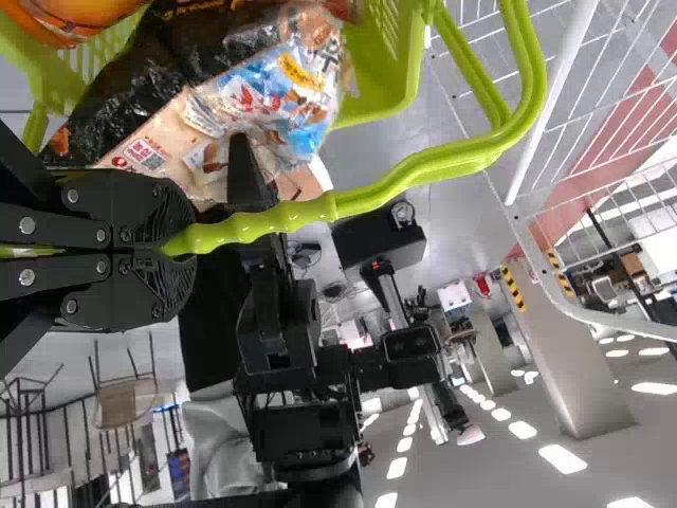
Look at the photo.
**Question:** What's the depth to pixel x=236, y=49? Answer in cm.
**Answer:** 23.8 centimetres.

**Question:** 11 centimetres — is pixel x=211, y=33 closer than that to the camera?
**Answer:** No.

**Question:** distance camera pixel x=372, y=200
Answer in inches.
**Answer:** 8.3 inches.

